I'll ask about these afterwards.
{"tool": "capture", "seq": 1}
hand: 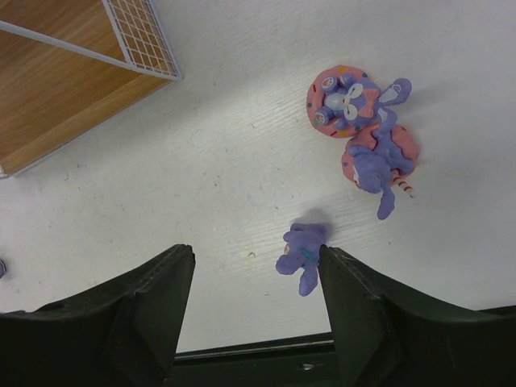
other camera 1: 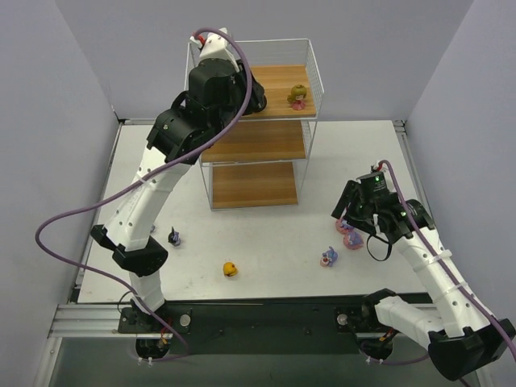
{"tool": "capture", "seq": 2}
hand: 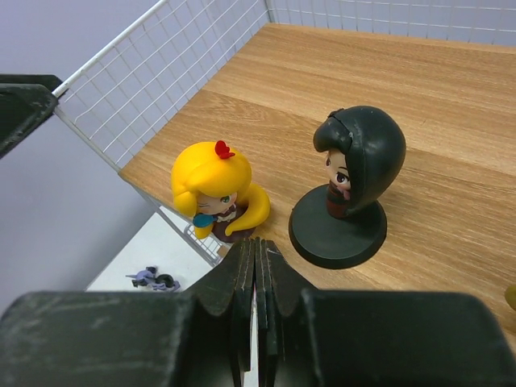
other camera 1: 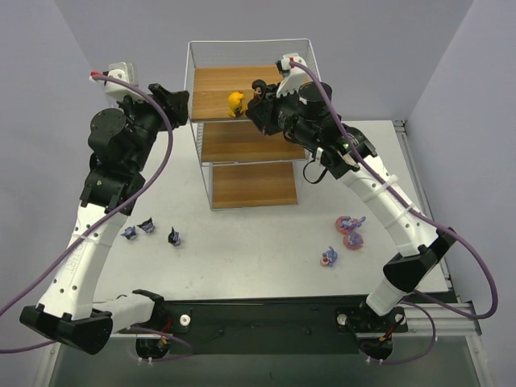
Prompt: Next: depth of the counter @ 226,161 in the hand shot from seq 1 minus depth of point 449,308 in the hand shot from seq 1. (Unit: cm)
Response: 27.1

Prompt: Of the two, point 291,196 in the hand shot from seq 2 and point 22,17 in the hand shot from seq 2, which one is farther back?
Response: point 22,17 in the hand shot from seq 2

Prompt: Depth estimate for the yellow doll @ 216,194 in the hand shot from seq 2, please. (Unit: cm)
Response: 12.8

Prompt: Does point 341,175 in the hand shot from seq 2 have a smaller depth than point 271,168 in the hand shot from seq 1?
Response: yes

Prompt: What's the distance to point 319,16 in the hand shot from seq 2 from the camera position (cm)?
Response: 25.5

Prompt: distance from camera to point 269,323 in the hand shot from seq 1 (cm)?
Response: 36.3

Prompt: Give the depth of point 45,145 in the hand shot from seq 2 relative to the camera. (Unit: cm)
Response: 56.1

